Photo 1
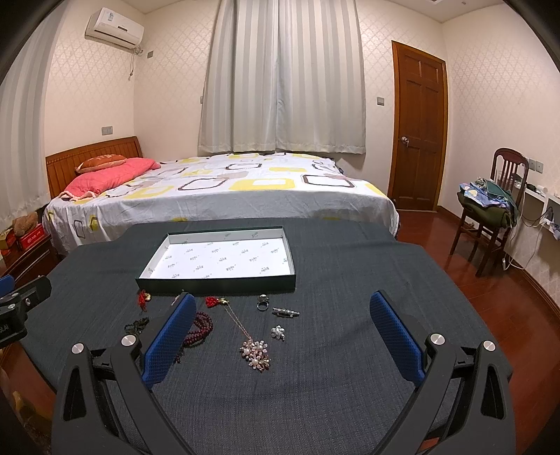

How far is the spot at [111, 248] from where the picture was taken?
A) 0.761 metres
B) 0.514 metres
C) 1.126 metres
B

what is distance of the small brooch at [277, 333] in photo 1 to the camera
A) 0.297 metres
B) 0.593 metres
A

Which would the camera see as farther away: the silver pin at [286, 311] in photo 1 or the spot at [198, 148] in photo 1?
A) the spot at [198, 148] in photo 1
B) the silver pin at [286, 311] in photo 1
A

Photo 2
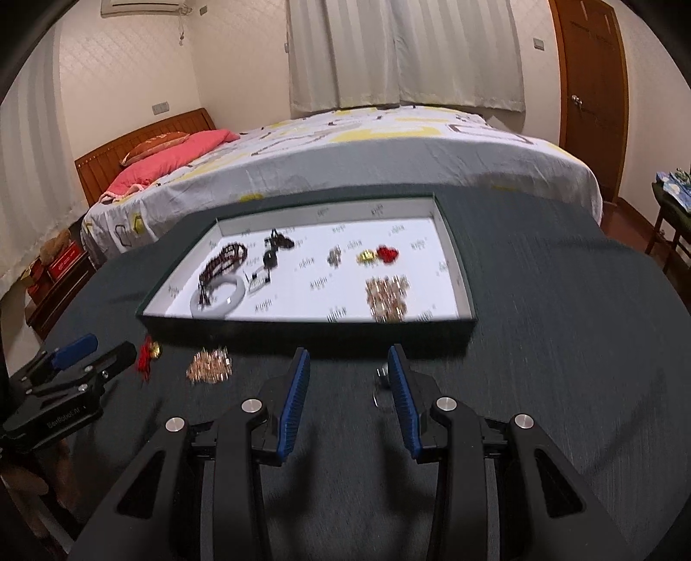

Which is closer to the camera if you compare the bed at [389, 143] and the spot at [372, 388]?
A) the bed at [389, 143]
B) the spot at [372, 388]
B

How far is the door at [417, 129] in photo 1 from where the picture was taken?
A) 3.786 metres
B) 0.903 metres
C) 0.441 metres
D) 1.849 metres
D

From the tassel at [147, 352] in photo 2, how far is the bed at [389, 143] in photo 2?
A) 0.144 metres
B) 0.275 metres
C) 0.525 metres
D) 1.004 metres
C

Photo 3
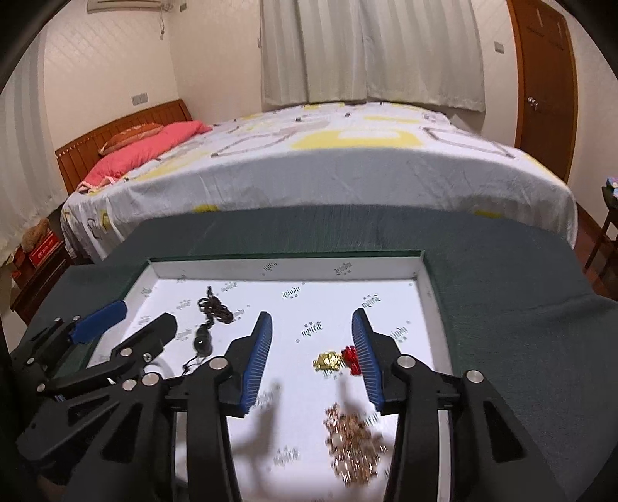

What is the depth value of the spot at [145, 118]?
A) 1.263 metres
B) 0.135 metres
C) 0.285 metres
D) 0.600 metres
A

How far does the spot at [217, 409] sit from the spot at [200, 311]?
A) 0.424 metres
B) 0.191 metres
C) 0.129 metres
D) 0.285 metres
B

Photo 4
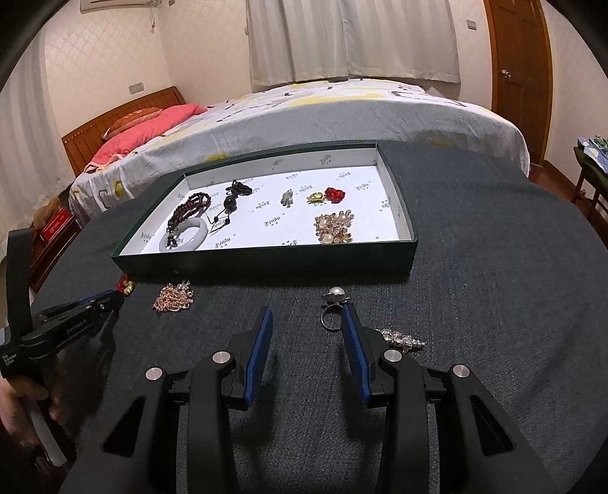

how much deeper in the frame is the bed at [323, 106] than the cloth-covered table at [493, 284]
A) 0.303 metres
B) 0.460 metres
A

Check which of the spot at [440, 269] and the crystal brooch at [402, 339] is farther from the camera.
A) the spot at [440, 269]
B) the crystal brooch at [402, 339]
A

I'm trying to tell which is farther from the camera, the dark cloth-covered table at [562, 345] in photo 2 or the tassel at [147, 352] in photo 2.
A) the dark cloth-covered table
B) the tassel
B

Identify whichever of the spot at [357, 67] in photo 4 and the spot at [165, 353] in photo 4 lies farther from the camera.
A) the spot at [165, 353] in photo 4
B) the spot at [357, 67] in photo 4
B

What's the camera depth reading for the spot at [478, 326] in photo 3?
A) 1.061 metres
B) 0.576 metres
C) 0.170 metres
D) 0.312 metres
C

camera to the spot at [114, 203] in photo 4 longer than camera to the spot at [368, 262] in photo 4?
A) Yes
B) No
A

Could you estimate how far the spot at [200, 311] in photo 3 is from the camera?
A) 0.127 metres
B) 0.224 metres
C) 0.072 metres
B

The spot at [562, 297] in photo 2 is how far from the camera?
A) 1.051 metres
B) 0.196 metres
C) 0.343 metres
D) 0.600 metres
B

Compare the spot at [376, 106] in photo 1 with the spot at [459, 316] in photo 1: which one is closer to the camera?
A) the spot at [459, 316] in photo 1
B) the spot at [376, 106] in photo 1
A

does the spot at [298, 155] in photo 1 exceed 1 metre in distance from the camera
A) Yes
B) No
A

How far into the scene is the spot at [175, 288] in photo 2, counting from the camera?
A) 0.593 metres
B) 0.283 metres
B

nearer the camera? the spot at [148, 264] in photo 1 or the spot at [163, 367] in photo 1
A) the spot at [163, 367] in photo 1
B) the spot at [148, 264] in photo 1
A

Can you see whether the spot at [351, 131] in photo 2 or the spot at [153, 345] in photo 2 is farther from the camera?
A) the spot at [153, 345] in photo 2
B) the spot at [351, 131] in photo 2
B

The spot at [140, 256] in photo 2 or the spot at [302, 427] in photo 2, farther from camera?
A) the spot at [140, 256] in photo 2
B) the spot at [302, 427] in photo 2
A

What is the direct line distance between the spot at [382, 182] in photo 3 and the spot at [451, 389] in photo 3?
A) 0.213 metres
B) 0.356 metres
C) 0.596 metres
B

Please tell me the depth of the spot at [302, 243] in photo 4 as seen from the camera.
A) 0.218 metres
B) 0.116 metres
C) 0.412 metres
A

